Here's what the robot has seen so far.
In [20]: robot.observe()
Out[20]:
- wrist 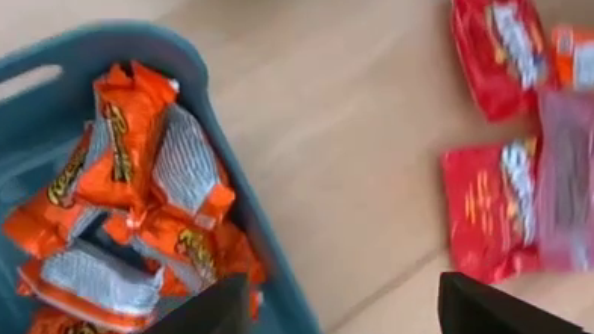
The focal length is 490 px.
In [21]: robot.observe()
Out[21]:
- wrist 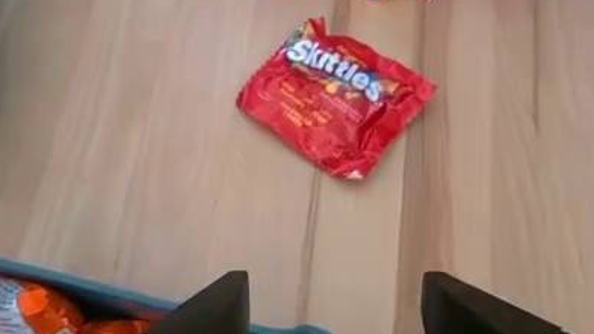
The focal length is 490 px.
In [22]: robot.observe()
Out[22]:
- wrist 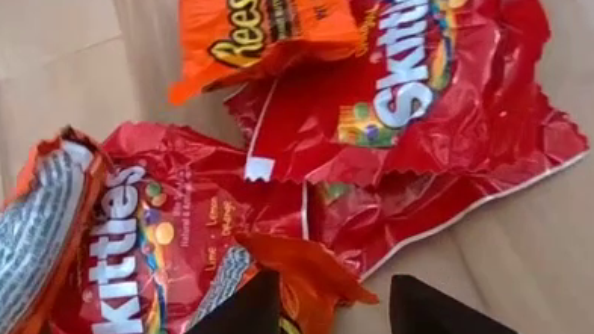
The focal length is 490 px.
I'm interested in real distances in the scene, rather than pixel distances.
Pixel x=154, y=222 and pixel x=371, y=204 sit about 55 millimetres from each other.
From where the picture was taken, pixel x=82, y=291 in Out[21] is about 189 millimetres away.
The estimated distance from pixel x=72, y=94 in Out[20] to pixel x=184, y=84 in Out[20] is 50 millimetres.
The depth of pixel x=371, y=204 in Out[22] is 121 millimetres.
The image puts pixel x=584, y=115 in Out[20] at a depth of 301 millimetres.
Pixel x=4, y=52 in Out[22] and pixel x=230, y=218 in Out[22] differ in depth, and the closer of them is pixel x=230, y=218 in Out[22].
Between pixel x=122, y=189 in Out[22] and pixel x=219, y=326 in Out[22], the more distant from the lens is pixel x=122, y=189 in Out[22].
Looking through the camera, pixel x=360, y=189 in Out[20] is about 277 millimetres away.
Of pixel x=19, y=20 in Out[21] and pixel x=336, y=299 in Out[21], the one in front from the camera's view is pixel x=336, y=299 in Out[21].
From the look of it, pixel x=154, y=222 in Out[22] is 125 millimetres from the camera.
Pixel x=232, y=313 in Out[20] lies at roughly 86 millimetres from the camera.
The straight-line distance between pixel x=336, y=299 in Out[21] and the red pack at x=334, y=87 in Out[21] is 111 millimetres.
